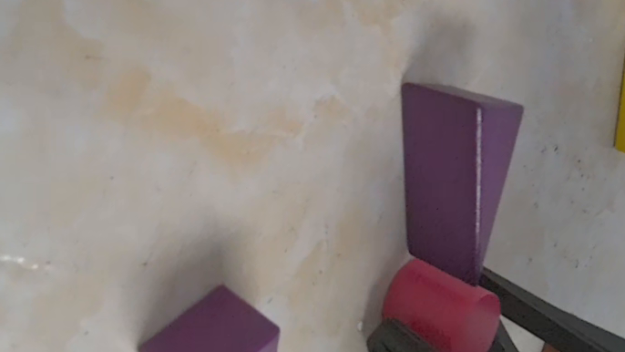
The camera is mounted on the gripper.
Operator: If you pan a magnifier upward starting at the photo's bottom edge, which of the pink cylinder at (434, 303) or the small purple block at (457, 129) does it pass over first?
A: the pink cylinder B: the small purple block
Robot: A
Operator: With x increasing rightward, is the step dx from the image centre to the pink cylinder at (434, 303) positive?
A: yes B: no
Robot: A
